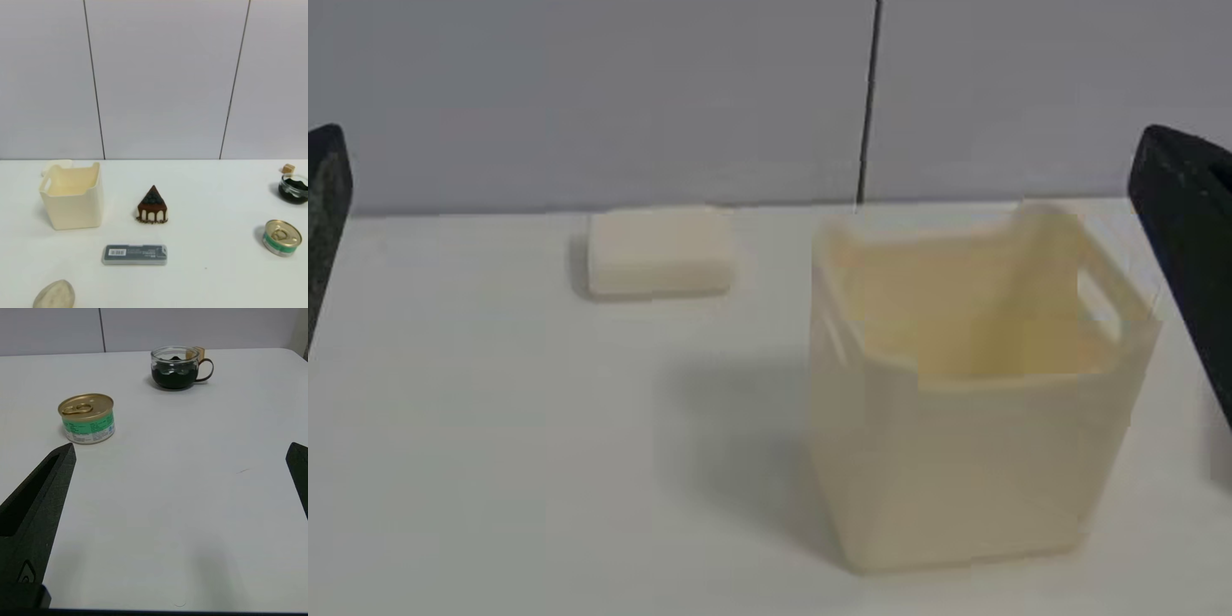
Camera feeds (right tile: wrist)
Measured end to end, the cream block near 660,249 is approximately 0.09 m.
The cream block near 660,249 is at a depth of 0.61 m.
